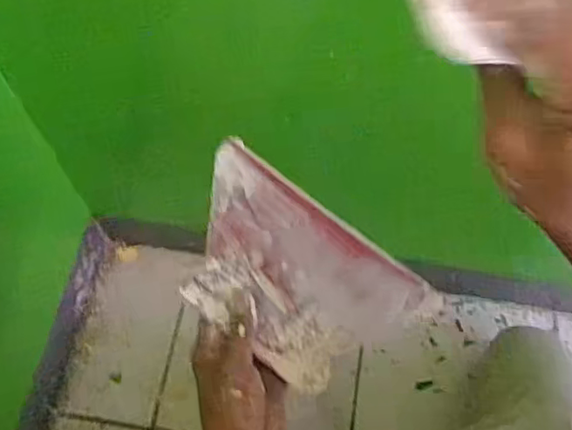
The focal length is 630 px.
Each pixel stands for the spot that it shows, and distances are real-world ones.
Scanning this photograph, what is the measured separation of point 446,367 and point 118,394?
1.745ft

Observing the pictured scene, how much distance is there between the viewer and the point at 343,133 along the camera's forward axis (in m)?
1.197

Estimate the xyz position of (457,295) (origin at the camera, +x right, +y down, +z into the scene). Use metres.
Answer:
(0.290, 0.136, 1.060)

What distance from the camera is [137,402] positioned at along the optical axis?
105.1 centimetres

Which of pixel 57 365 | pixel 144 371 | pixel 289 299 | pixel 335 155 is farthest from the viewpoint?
pixel 335 155

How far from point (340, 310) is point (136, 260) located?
0.665m

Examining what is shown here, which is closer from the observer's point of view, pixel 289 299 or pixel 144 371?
pixel 289 299

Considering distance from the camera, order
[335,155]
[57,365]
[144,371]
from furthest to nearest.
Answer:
1. [335,155]
2. [144,371]
3. [57,365]

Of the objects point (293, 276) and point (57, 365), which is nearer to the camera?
point (293, 276)

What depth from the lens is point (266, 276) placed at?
1.702 feet

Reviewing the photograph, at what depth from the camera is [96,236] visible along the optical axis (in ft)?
3.376

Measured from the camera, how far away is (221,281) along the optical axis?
1.693 feet

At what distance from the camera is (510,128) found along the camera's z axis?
0.292 meters

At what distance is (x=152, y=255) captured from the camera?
3.703 ft

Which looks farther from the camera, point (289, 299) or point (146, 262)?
point (146, 262)

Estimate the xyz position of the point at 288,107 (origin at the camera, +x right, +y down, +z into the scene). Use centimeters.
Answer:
(0.4, -20.6, 120.5)

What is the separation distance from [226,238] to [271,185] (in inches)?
2.35

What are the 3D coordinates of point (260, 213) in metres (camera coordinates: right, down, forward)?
(-0.022, -0.001, 0.531)

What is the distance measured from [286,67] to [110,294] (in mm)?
524

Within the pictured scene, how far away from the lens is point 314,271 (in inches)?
20.50

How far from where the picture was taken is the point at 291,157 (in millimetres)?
1225

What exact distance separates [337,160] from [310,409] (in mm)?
525

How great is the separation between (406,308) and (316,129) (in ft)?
2.404
